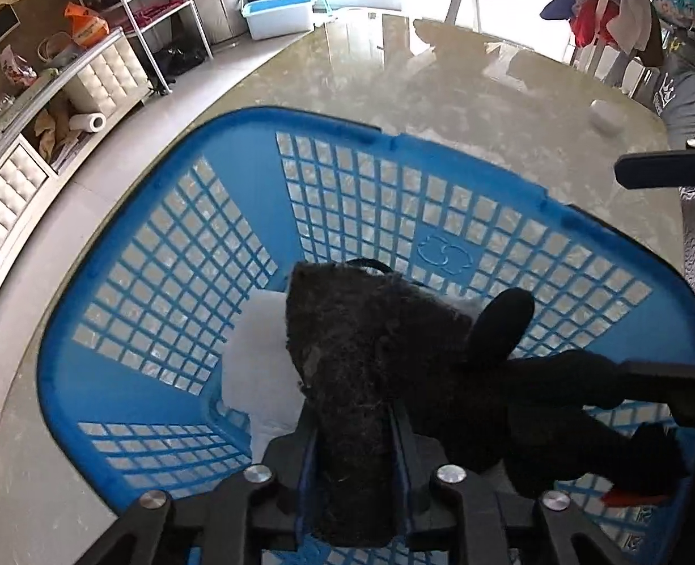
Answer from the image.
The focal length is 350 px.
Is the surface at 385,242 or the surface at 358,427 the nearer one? the surface at 358,427
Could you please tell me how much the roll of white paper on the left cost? I'm afraid the photo can't tell me how much it cost.
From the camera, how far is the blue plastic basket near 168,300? 17.9 cm
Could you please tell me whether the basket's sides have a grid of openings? Yes, they do.
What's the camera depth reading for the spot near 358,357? 11.0 cm
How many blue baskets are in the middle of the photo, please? There is one blue basket.
